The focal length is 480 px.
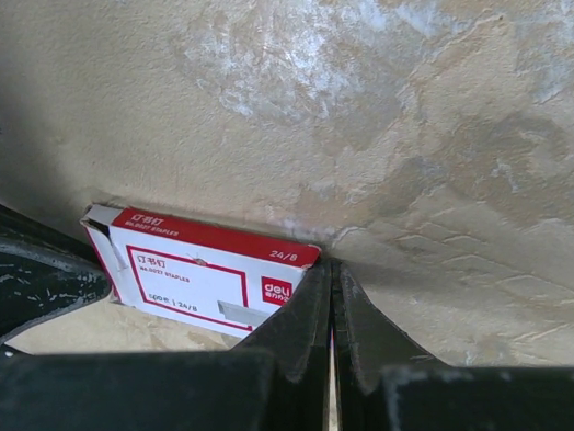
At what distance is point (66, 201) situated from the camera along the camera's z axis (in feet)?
0.574

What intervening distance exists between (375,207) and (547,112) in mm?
50

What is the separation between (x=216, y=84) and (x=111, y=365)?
103 millimetres

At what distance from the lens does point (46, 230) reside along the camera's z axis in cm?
16.4

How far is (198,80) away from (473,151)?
0.074m

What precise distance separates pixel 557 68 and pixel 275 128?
0.228 ft

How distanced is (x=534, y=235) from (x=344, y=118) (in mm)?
59

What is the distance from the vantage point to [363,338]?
84 millimetres

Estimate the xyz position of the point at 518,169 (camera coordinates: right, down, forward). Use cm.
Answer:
(5.7, -1.1, 11.1)

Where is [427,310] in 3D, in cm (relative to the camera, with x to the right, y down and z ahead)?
(4.5, 3.0, 14.7)

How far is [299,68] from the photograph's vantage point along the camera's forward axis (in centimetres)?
11.7

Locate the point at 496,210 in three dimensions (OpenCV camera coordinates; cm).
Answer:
(5.5, -0.1, 11.9)

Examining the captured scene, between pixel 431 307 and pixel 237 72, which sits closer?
pixel 237 72

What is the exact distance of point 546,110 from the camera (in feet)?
0.332

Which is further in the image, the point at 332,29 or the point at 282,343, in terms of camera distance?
the point at 332,29

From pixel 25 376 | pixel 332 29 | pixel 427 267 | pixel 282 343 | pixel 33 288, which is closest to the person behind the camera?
pixel 25 376

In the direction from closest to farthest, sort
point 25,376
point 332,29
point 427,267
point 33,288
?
point 25,376 < point 332,29 < point 427,267 < point 33,288

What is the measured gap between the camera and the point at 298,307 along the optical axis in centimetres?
10.2

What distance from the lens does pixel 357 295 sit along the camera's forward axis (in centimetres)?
11.0

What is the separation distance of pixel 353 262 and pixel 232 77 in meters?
0.064

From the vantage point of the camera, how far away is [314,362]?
75mm

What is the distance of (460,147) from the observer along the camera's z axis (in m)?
0.113

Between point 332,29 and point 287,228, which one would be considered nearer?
point 332,29
